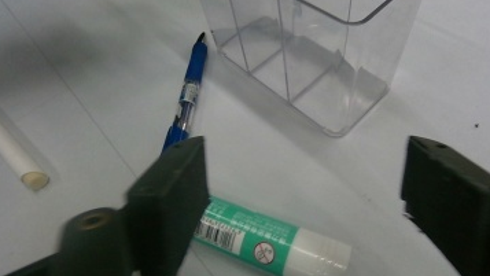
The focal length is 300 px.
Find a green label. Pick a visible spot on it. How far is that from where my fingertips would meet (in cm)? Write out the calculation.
Where the fingertips would meet: pixel (301, 155), depth ≈ 11.2 cm
Green label: pixel (253, 236), depth ≈ 13.7 cm
Ahead = object depth - fingertip depth = 13.7 - 11.2 = 2.5 cm
Right of the fingertips ≈ -2.0 cm
Down from the fingertips ≈ 3.9 cm
Total distance = sqrt(ahead^2 + right^2 + down^2) = sqrt(2.5^2 + (-2.0)^2 + 3.9^2) = 5.0 cm
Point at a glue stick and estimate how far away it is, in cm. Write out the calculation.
Pixel: (297, 254)
Edge pixels: (264, 270), (283, 221)
Size in the image = sqrt((283 - 264)^2 + (270 - 221)^2) = 53 px
Physical size ≈ 2.3 cm
Distance from the camera = focal length * physical size / size in the image = 300 * 2.3 / 53 = 13.0 cm
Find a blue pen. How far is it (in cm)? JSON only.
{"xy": [179, 132], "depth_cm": 19.0}
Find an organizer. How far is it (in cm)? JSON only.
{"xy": [312, 30], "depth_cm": 14.3}
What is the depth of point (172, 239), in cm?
7.0
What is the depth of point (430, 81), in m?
0.205
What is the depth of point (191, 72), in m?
0.217
